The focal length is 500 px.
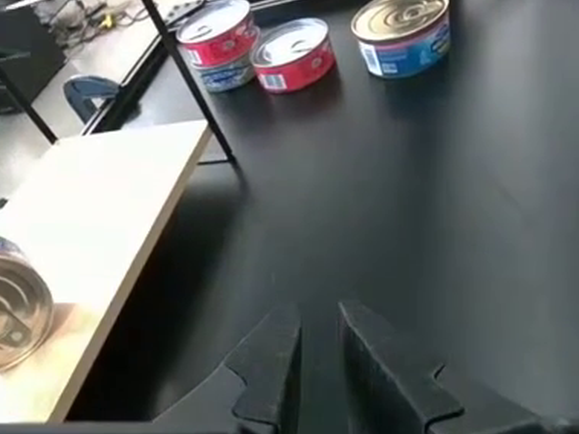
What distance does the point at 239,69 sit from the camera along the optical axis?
551 mm

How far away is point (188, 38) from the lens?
0.543m

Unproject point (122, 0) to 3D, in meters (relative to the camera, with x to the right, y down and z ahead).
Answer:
(-1.513, -1.954, 4.520)

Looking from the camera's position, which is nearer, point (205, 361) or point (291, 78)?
point (205, 361)

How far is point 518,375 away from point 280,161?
26.4 cm

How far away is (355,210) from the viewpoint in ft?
1.219

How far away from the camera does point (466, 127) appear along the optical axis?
0.391m

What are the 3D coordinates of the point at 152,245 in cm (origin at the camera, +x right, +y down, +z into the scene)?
(-10.4, 2.2, 37.2)

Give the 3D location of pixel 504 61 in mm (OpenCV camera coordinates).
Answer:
(183, -132, 431)

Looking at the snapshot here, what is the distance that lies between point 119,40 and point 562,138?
12.715ft

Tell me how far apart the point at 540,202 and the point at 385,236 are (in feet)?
0.327

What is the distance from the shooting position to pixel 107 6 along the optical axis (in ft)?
15.013

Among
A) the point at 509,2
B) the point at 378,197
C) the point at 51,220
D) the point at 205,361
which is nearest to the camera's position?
the point at 205,361

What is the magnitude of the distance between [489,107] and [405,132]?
67 mm

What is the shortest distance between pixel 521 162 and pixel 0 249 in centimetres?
35.4

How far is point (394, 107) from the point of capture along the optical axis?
440 millimetres

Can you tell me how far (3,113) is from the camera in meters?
3.356

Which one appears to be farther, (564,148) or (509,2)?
(509,2)

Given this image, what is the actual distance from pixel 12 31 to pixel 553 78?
0.374 metres

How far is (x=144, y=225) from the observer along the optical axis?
0.376 meters

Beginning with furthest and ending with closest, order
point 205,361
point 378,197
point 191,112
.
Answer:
1. point 191,112
2. point 378,197
3. point 205,361

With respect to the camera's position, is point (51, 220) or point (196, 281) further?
point (51, 220)

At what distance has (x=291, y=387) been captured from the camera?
0.257 ft
